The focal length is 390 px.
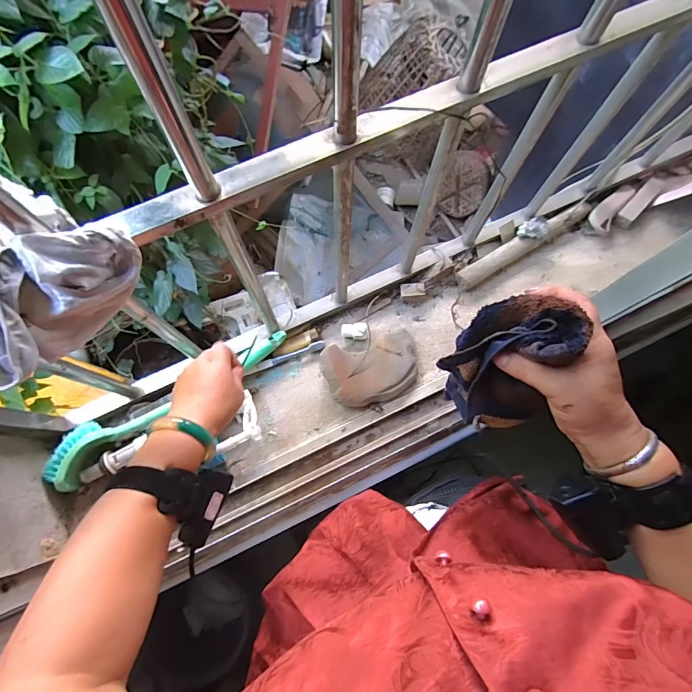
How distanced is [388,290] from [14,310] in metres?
0.500

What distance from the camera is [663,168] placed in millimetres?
755

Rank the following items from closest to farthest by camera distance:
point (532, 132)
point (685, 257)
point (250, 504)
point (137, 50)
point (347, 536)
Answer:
1. point (137, 50)
2. point (685, 257)
3. point (347, 536)
4. point (532, 132)
5. point (250, 504)

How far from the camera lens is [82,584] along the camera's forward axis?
0.776 feet

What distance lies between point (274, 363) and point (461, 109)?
40.9cm

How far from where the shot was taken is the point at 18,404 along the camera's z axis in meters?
1.111

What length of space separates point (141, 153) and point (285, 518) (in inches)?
39.25

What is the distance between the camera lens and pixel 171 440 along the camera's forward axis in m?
0.332

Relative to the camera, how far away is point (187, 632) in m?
1.017

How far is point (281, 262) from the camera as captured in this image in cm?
214.9

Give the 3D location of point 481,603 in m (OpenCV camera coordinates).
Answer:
(0.070, 0.135, 0.200)

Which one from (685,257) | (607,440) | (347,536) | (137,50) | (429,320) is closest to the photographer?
(137,50)

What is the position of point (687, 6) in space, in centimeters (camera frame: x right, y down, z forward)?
(30.9, -30.7, 38.4)

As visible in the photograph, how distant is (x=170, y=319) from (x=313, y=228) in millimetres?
969

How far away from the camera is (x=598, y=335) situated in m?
0.314

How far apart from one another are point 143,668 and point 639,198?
1.464m

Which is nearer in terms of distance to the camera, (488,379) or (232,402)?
(488,379)

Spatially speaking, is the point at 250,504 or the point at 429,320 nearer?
the point at 250,504

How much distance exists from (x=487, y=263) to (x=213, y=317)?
1.252 m

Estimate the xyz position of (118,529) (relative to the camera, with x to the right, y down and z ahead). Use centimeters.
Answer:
(-16.2, 13.1, 26.7)

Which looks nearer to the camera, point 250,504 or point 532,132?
point 532,132

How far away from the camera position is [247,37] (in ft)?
6.662

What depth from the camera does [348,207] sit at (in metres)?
0.409
